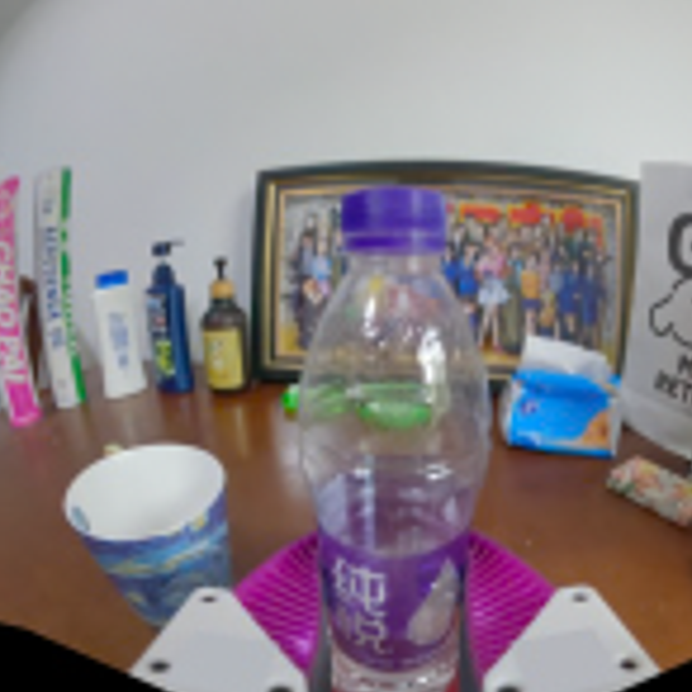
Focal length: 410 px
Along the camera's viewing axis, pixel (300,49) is 24.2 inches out.
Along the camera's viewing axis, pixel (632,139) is 20.1 inches out.
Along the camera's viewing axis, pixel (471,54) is 21.7 inches out.
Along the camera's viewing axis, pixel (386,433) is 3.6 inches out.
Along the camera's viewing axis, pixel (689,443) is 13.6 inches out.
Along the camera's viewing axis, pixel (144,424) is 20.2 inches out.
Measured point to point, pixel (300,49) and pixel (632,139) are 24.0 inches apart.
